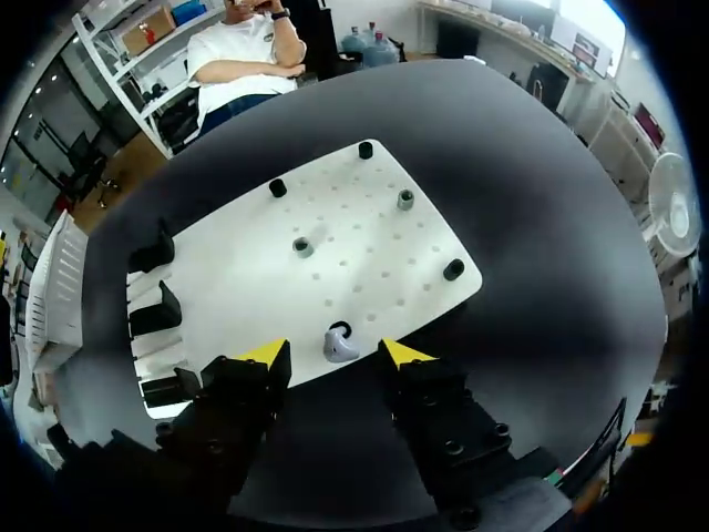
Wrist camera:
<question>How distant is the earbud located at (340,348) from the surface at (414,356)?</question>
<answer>The earbud located at (340,348) lies at a distance from the surface at (414,356) of about 3.4 centimetres.</answer>
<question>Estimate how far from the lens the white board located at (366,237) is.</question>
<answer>The camera is separated from the white board located at (366,237) by 15.9 centimetres.</answer>
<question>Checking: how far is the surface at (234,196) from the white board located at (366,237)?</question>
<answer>distance from the surface at (234,196) to the white board located at (366,237) is roughly 13.2 centimetres</answer>
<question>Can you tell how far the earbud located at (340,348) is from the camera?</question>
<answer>The earbud located at (340,348) appears at a camera distance of 10.2 centimetres.</answer>
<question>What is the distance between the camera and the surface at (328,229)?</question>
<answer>The camera is separated from the surface at (328,229) by 16.5 centimetres.</answer>
